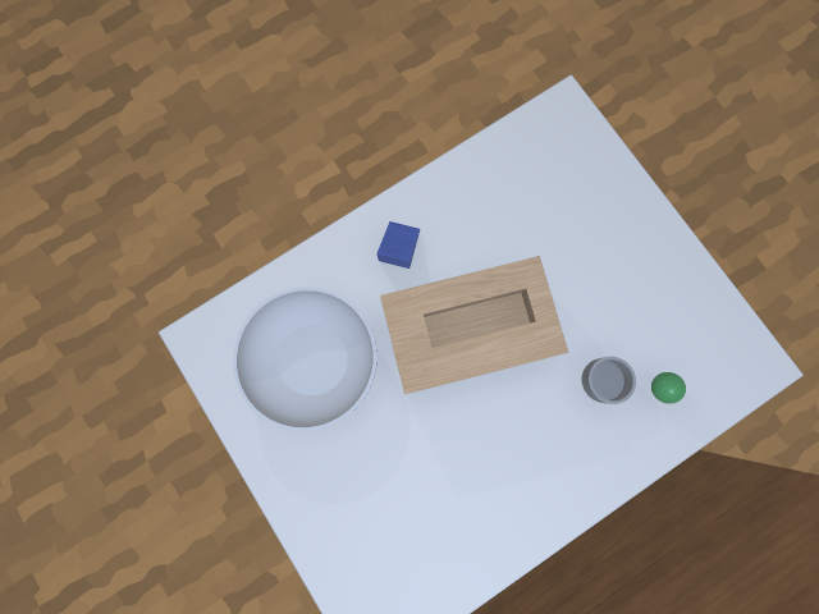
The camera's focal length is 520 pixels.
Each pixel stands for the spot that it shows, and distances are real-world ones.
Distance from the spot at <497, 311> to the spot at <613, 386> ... 20 centimetres
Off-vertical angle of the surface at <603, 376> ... 90 deg
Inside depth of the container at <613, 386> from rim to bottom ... 3 centimetres
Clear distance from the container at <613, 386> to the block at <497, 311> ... 5 centimetres
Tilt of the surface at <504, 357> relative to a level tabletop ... 0 deg
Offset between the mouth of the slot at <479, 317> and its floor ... 3 centimetres
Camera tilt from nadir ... 9 deg
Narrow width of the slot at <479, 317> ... 4 centimetres
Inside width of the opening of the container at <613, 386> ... 6 centimetres
